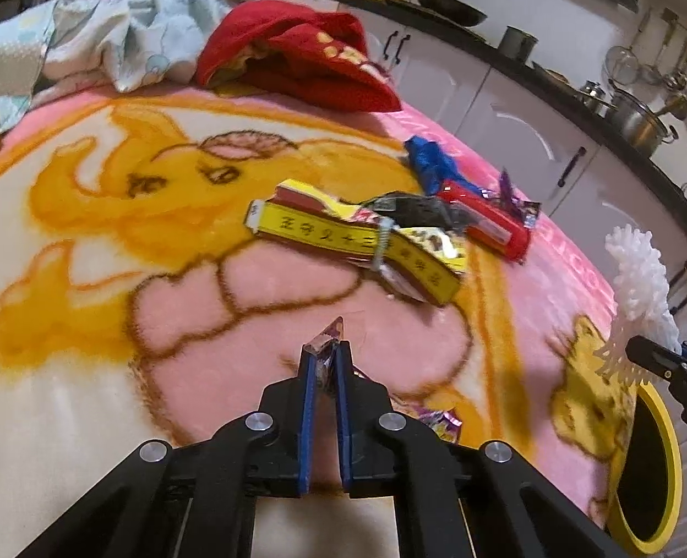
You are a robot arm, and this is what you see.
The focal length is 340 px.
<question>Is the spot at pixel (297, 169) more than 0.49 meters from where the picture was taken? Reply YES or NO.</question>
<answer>NO</answer>
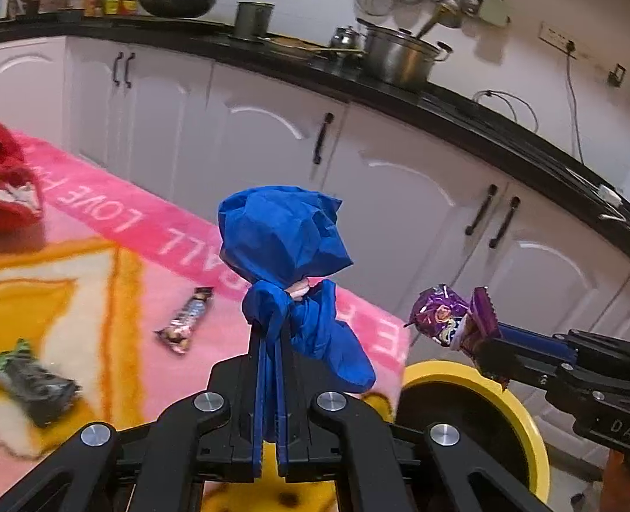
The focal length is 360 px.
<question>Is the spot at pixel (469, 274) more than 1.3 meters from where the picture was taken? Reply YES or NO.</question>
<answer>NO</answer>
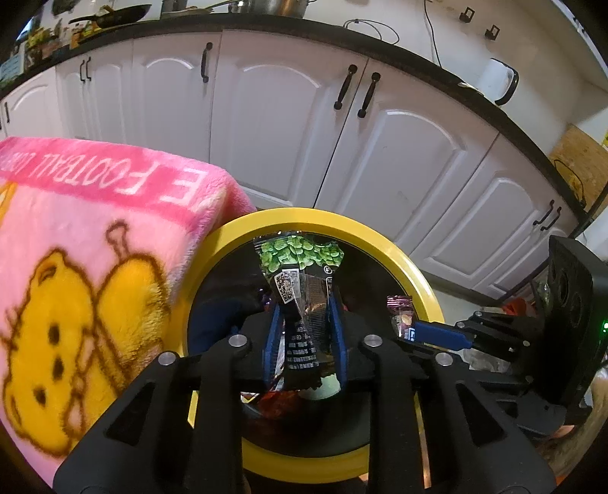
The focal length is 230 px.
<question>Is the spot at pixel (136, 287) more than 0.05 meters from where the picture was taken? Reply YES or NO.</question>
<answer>YES</answer>
